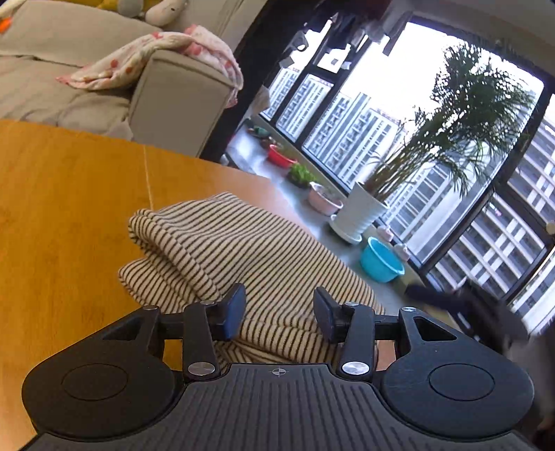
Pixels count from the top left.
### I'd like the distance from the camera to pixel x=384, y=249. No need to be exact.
About 184 cm.

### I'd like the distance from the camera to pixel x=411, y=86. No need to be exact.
About 189 cm.

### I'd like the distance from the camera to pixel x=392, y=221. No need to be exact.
About 210 cm.

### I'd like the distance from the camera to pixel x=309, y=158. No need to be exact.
About 284 cm.

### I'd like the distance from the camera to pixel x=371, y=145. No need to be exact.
About 234 cm.

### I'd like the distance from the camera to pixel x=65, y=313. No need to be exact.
About 13 cm.

